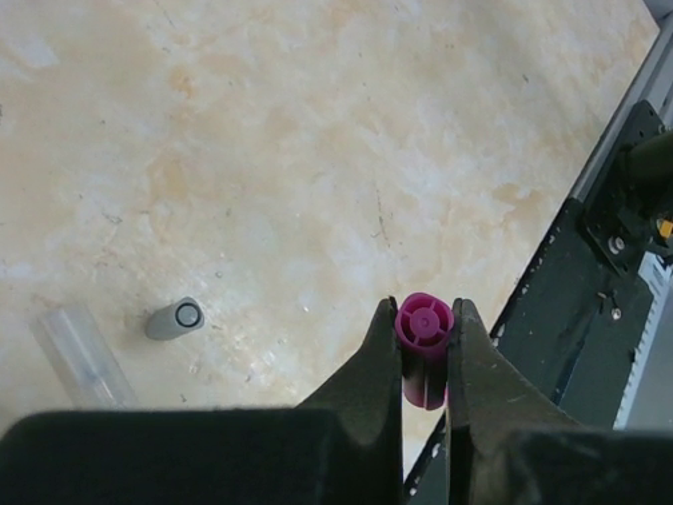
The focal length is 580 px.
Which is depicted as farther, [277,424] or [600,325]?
[600,325]

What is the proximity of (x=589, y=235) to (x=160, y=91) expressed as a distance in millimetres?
302

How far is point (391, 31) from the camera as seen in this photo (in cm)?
35.3

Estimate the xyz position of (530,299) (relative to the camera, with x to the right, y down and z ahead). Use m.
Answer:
(0.126, 0.031, 0.361)

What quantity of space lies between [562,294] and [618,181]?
5.07 inches

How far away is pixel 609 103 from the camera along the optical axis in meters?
0.482

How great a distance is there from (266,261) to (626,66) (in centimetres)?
44.0

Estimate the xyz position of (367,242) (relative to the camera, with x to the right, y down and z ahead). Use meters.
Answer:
(0.017, -0.005, 0.306)

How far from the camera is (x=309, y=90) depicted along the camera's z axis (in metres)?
0.309

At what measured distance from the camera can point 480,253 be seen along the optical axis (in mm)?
349

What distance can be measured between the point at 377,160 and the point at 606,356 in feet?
0.713

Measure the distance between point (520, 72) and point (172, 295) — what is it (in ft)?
1.005

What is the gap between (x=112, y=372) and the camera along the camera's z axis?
227 mm

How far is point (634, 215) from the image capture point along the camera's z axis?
430mm

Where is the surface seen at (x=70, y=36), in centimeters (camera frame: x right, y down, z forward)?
(-10.7, -8.8, 25.1)

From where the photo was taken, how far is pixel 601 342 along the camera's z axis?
38.4 centimetres

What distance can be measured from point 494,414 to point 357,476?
0.116 ft

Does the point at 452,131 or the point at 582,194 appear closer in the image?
the point at 452,131

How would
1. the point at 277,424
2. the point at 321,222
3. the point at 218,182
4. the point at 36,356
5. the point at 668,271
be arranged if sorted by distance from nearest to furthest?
the point at 277,424
the point at 36,356
the point at 218,182
the point at 321,222
the point at 668,271

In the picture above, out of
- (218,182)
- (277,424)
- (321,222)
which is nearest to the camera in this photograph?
(277,424)

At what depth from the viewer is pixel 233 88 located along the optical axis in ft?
0.935

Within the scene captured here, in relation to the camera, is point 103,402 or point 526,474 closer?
point 526,474

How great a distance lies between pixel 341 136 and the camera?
31.3 cm
